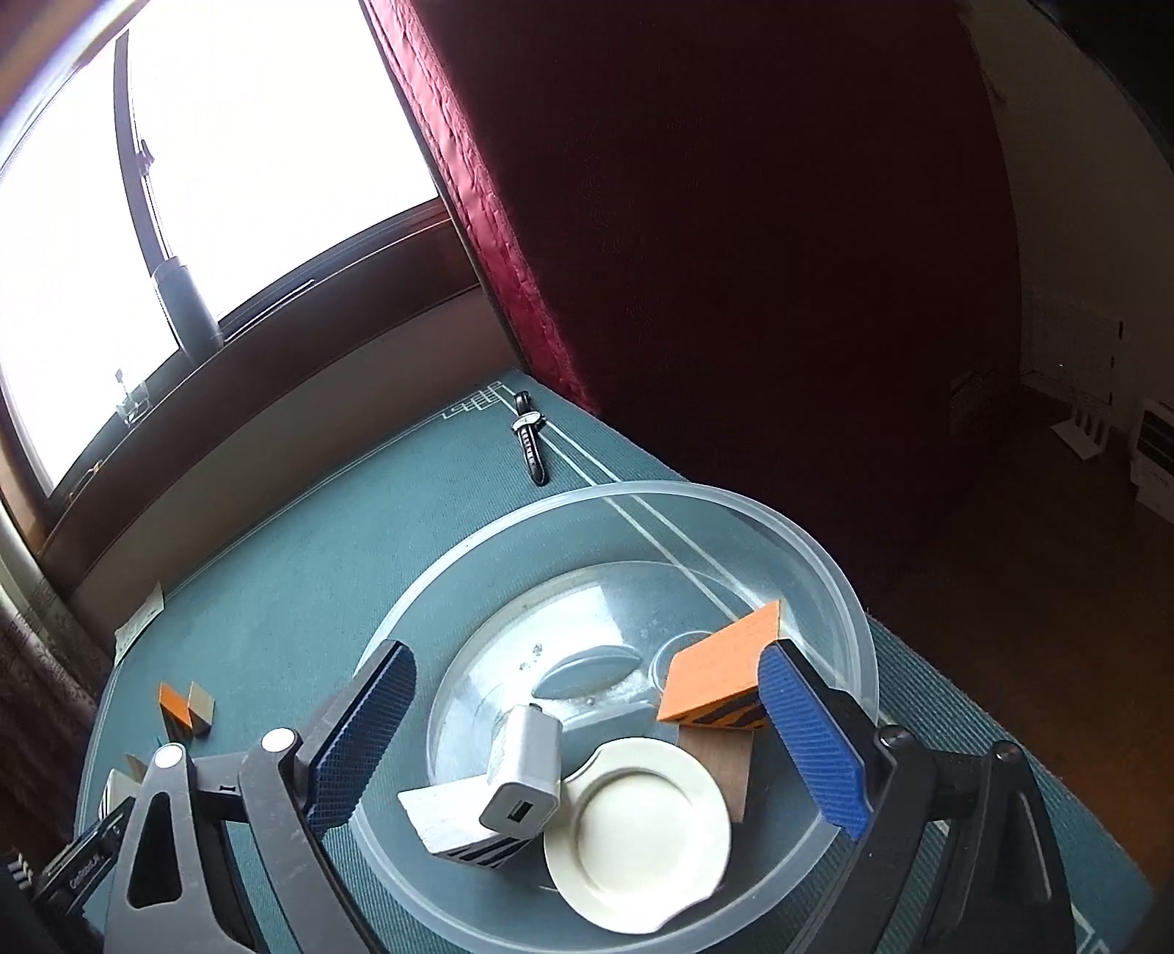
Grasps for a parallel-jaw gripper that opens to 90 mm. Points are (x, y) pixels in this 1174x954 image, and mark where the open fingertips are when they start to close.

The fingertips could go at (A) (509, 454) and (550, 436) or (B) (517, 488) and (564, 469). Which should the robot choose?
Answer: A

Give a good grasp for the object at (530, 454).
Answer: [[514, 465], [552, 448]]

